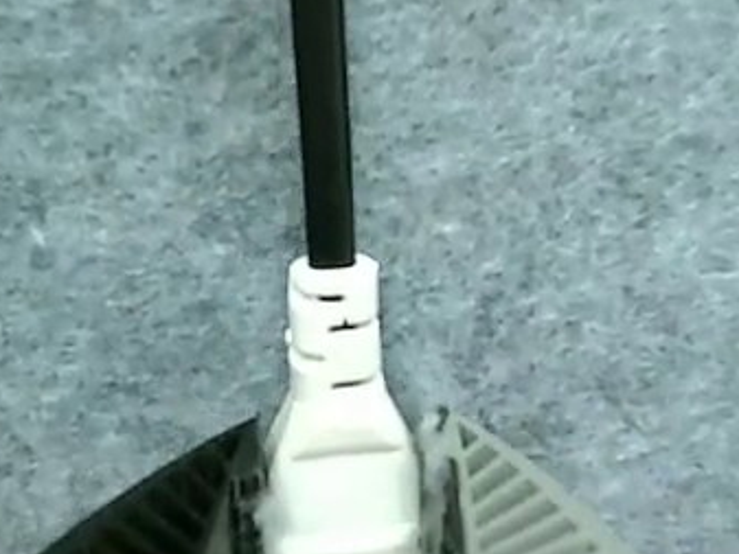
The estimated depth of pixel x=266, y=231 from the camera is 11.4 cm.
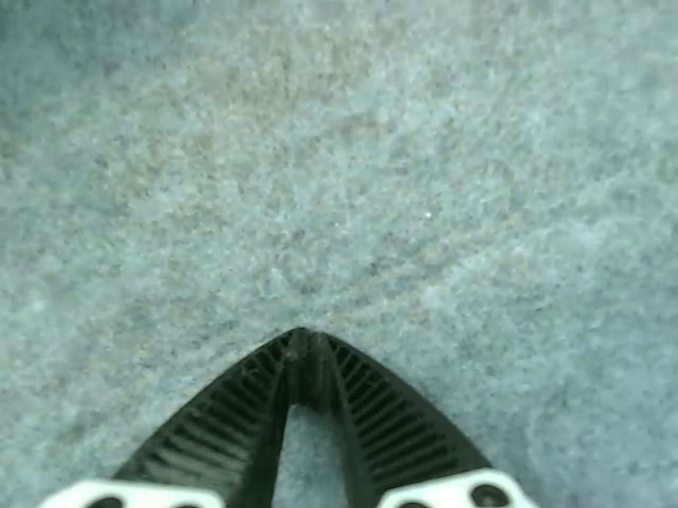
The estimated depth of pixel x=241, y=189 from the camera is 12.0 cm.
